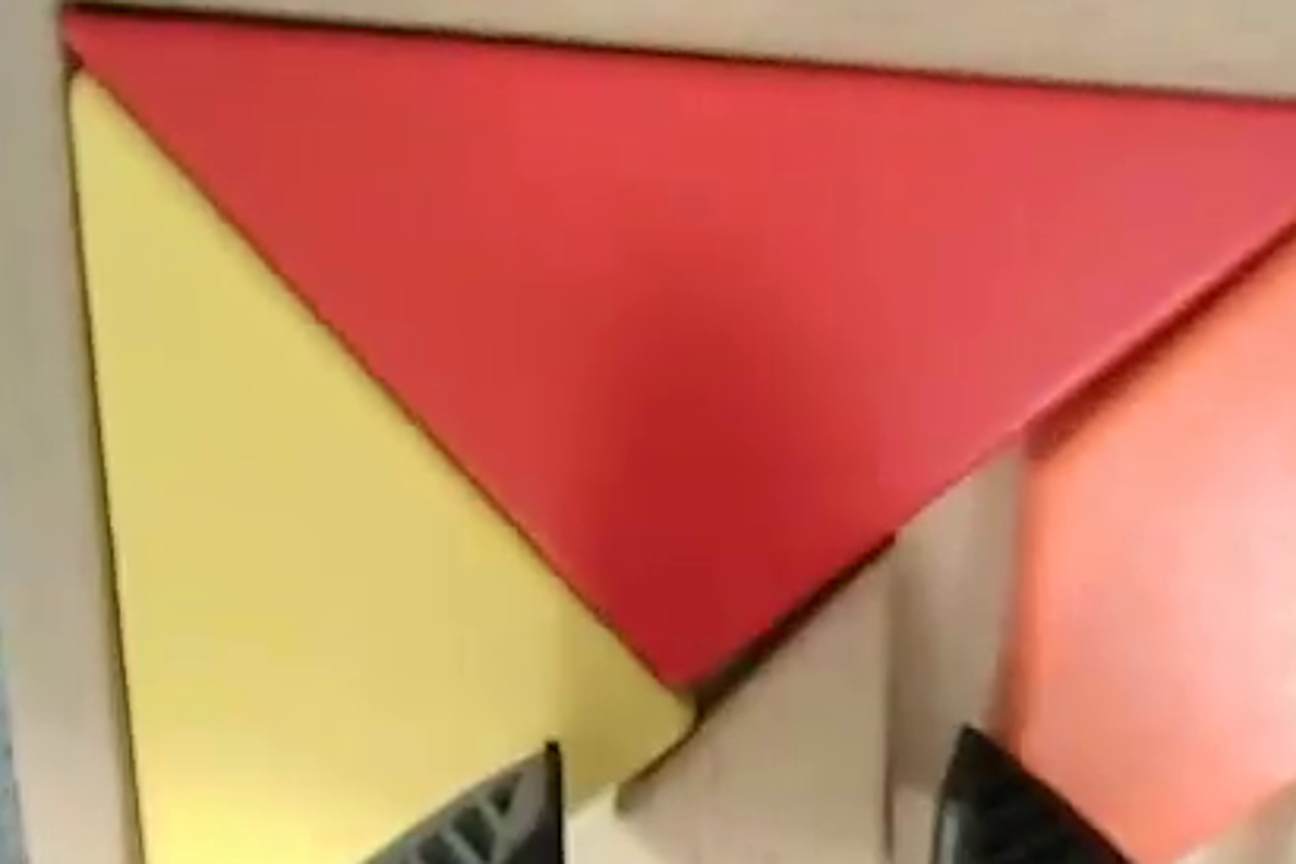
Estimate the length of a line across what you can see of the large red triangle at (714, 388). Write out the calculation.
Physical span ≈ 4.6 cm
Edge pixels: (692, 681), (740, 64)
Span in pixels = √((740 - 692)² + (681 - 64)²) = 619 px
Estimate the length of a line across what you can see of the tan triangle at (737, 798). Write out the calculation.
Physical span ≈ 2.3 cm
Edge pixels: (622, 799), (884, 797)
Span in pixels = √((884 - 622)² + (799 - 797)²) = 262 px
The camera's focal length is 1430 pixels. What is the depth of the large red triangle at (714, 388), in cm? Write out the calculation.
Distance from the camera = focal length · physical span / span in pixels = 1430 · 4.6 / 619 = 10.6 cm
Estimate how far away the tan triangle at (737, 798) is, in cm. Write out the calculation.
Distance from the camera = focal length · physical span / span in pixels = 1430 · 2.3 / 262 = 12.6 cm
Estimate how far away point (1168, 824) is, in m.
0.12
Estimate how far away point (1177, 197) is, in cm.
9.6
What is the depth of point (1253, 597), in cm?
10.7
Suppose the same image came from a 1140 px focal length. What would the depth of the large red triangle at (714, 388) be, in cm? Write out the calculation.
Distance from the camera = focal length · physical span / span in pixels = 1140 · 4.6 / 619 = 8.5 cm
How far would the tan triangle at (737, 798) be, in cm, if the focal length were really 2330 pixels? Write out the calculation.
Distance from the camera = focal length · physical span / span in pixels = 2330 · 2.3 / 262 = 20.5 cm
